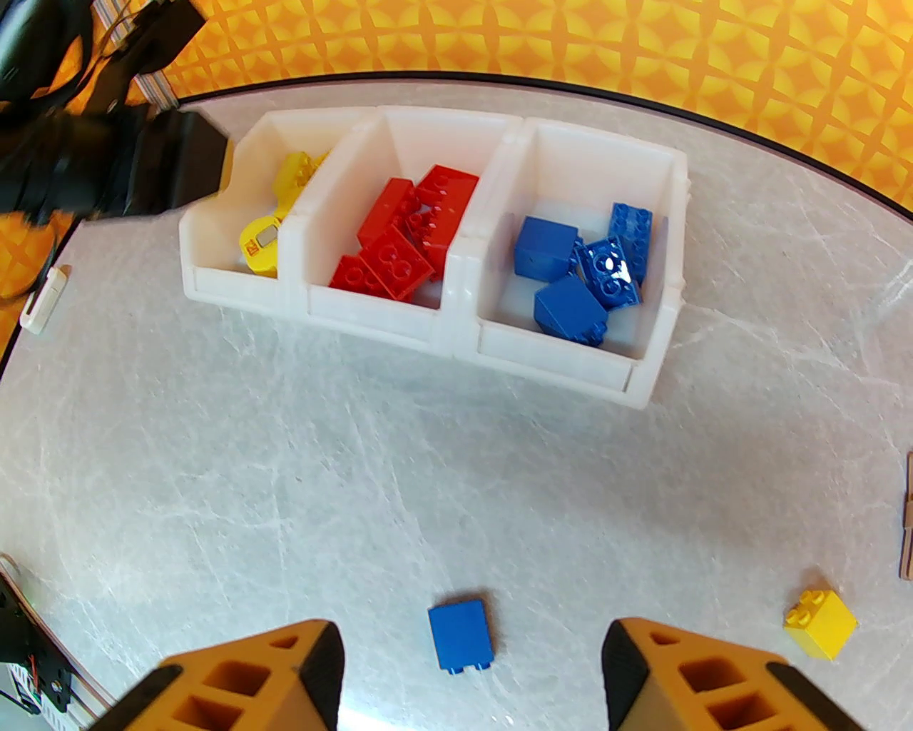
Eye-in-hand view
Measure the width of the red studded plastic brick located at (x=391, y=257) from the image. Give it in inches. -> I'd say 1.2 in.
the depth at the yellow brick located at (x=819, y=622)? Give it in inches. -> It's roughly 7.8 in from the lens.
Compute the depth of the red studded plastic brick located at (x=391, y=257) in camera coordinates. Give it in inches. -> Around 12.3 in.
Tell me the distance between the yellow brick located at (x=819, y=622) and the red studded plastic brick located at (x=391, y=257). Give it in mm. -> roughly 369 mm
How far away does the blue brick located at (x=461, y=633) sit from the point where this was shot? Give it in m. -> 0.245 m from the camera.
